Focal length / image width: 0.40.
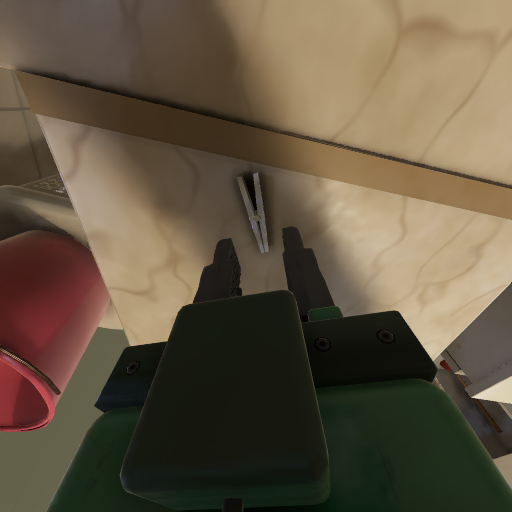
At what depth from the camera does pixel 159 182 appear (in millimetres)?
177

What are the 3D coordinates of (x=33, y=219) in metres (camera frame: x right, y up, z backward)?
(-0.441, 0.072, -0.435)

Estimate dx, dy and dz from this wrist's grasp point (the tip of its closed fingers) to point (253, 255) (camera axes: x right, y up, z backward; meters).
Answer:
(-0.006, -0.004, -0.061)

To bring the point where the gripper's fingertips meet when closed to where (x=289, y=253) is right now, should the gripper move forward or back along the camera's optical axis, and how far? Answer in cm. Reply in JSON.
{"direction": "back", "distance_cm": 3.6}

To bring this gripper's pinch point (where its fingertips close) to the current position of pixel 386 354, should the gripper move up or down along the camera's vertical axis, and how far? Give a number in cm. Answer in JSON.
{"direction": "down", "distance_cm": 3.1}

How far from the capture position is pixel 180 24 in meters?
0.13

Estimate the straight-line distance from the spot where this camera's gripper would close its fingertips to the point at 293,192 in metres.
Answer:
0.06

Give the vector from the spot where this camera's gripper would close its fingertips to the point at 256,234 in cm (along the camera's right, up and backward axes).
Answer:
(-0.3, 1.4, -3.5)

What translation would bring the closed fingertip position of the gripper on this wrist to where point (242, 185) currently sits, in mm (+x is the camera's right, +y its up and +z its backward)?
(-13, 49, -11)

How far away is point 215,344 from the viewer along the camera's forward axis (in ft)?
0.15

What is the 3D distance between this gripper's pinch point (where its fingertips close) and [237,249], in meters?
0.06

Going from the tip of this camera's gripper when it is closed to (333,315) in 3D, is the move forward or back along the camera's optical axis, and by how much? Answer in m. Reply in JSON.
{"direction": "back", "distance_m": 0.077}

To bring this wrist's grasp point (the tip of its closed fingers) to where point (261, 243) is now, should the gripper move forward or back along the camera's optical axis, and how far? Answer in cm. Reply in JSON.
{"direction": "forward", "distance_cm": 4.1}

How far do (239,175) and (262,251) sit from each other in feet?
0.23

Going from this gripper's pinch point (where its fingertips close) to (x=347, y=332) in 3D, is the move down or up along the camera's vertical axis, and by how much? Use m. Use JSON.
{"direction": "down", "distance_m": 0.028}

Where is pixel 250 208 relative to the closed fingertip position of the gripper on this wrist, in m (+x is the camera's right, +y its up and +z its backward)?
(-0.008, 0.034, -0.022)

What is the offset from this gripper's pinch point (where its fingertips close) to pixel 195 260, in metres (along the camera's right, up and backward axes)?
(-0.064, -0.009, -0.064)

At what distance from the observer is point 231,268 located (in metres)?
0.13
